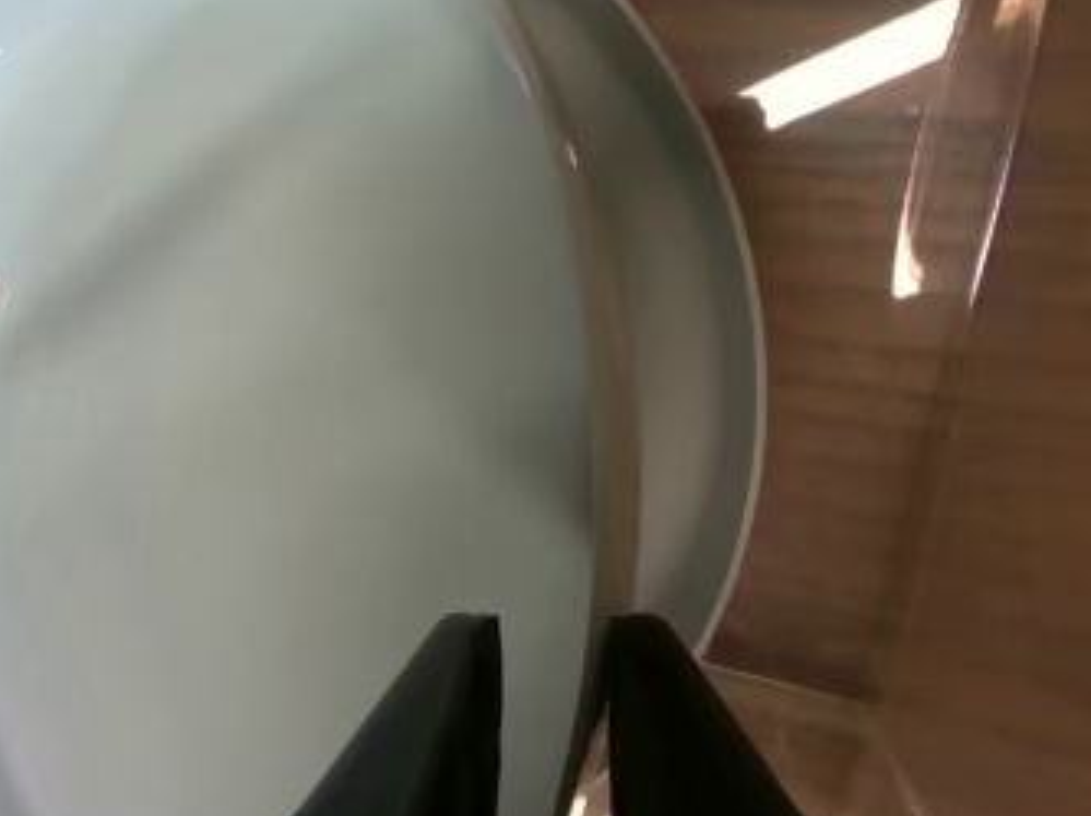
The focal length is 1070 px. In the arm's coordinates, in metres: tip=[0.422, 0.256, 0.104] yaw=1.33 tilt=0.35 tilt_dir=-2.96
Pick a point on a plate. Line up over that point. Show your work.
Plate: pixel (54, 506)
Spot straight below the gripper: (623, 409)
Offset right in the picture ≈ -0.080 m
Offset up in the picture ≈ -0.004 m
Picture right, in the arm's axes = (cos(yaw), sin(yaw)) = (cos(1.33), sin(1.33)) = (0.238, 0.971)
Picture up, in the arm's axes = (-sin(yaw), cos(yaw)) = (-0.971, 0.238)
Move = offset right × picture right + offset up × picture up = -0.080 × (0.238, 0.971) + (-0.004) × (-0.971, 0.238) = (-0.015, -0.079) m
Goal = tip + move = (0.422, 0.256) + (-0.015, -0.079) = (0.407, 0.177) m
Distance to move = √((-0.015)² + (-0.079)²) = 0.080 m
Lined up before the move (within 0.02 m)? 0.080 ≥ 0.02, so no
